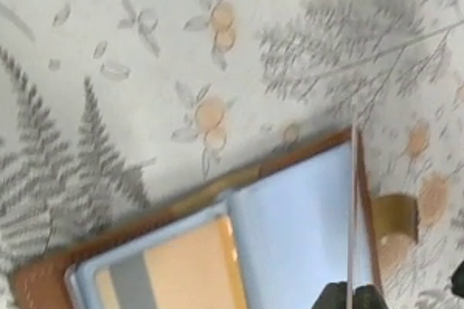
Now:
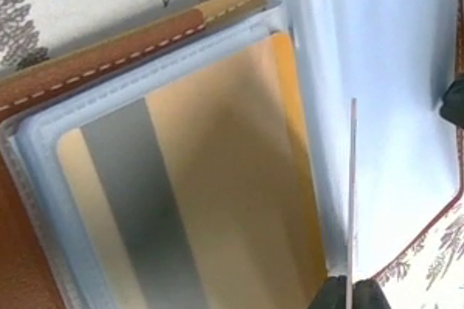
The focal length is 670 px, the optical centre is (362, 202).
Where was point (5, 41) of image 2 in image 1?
[129, 188]
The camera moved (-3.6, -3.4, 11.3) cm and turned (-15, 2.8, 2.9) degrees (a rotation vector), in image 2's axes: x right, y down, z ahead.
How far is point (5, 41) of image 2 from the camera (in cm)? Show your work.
In image 1: (129, 188)
Lens distortion: small
Without the rotation = (129, 188) rotated by (15, -2.8, -2.9) degrees = (76, 19)
Shift in x = 76 - 5 = 71 px
Pixels from centre = 76 - 362 = -286 px
Depth = (focal length * move right - pixels from centre * move ahead) / shift = (670 * (-3.6) - (-286) * 11.3) / 71 = (-2412 - (-3231.8)) / 71 = 819.8 / 71 = 11.5 cm
